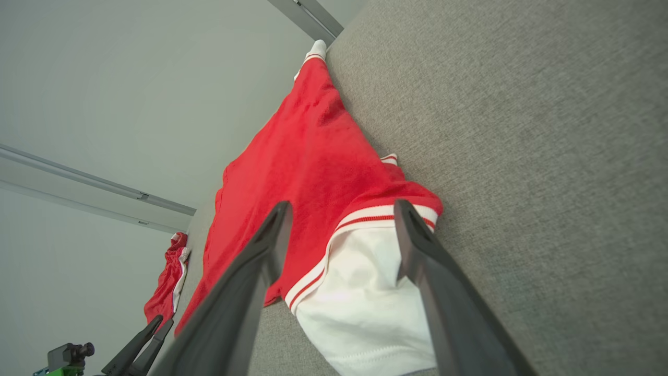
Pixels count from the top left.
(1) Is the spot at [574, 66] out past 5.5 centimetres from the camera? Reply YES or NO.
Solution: YES
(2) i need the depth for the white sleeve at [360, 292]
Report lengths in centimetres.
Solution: 15.1 centimetres.
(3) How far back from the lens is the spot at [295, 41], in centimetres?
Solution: 63.9 centimetres or so.
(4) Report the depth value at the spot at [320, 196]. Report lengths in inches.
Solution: 8.0 inches or so.
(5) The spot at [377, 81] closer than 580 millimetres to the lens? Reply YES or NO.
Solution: YES
